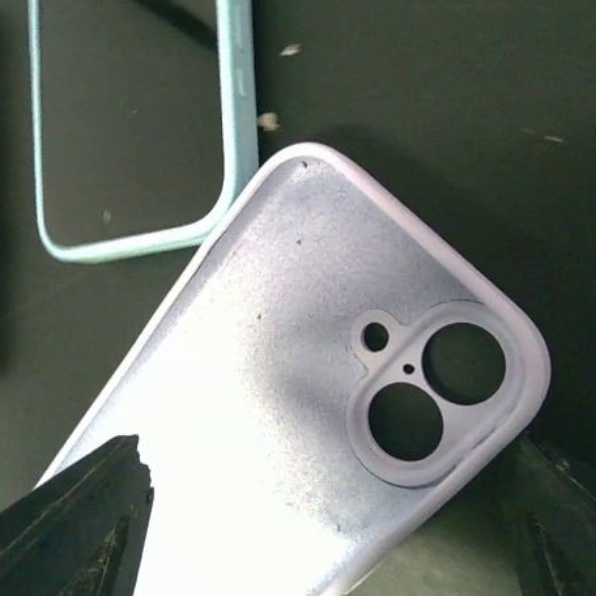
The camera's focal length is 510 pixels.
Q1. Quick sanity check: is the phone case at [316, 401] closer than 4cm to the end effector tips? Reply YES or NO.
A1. YES.

